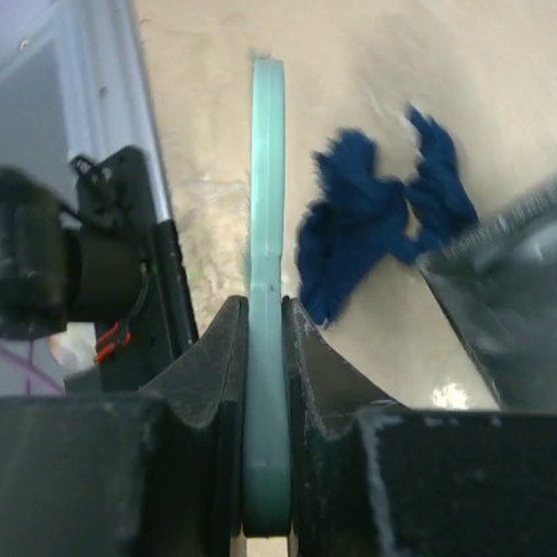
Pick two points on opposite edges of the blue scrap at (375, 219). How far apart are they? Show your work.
Real size ≈ 7.6 cm
Edge pixels: (328, 151), (406, 264)
Size in the image = √((406 − 328)² + (264 − 151)²) = 137 px
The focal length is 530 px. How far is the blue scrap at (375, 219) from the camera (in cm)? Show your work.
Distance = focal length × real size ÷ size in the image = 530 × 7.6 ÷ 137 = 29.4 cm
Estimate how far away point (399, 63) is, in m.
0.302
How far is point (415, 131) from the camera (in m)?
0.291
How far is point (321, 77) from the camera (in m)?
0.329
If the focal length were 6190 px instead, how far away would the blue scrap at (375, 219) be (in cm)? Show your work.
Distance = focal length × real size ÷ size in the image = 6190 × 7.6 ÷ 137 = 343.4 cm
